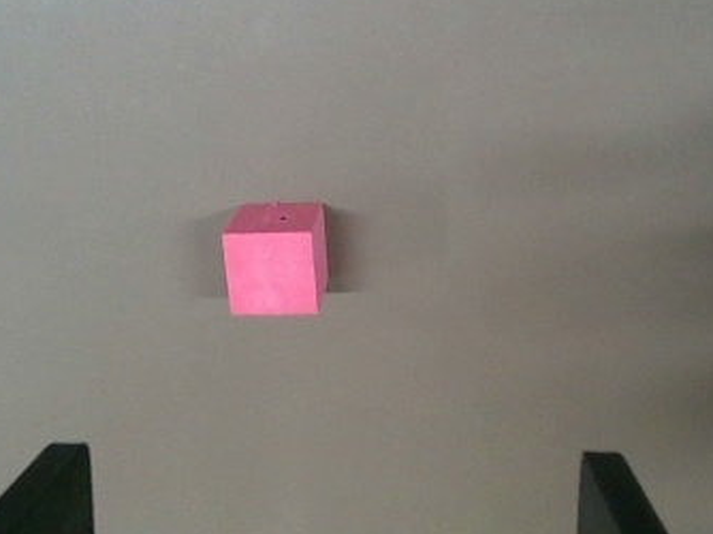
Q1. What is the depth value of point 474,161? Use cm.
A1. 57.1 centimetres.

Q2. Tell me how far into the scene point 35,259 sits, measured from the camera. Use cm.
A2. 62.6 centimetres.

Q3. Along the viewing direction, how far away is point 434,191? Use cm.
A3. 58.2 centimetres.

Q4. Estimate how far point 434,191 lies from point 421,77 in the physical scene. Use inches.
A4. 3.2 inches.

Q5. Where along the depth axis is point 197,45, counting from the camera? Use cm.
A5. 55.6 centimetres.

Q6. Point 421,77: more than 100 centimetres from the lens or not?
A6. No.

